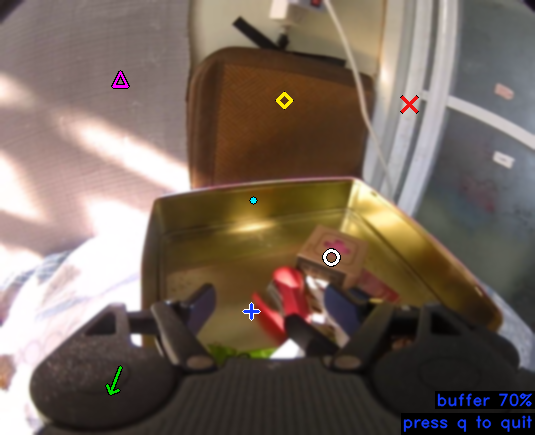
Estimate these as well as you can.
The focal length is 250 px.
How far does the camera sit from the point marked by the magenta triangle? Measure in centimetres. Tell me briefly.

Roughly 21.0 centimeters.

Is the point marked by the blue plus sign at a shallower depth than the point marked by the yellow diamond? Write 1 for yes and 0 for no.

1

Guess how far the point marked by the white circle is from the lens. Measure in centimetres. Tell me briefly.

Roughly 24.2 centimeters from the viewpoint.

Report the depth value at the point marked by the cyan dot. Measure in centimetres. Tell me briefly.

33.3 centimeters from the camera.

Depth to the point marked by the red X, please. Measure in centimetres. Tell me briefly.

About 39.9 centimeters from the camera.

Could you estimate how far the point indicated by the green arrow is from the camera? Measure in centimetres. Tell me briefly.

3.9 centimeters, roughly.

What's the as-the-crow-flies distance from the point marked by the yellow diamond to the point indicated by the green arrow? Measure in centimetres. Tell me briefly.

approx 35.9 centimeters

